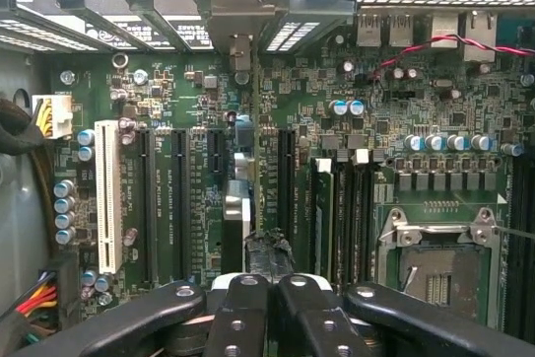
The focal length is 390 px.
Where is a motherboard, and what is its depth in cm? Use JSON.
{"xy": [373, 168], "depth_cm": 22.5}
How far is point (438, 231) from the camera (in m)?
0.23
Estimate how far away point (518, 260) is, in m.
0.24
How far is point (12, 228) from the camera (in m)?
0.20
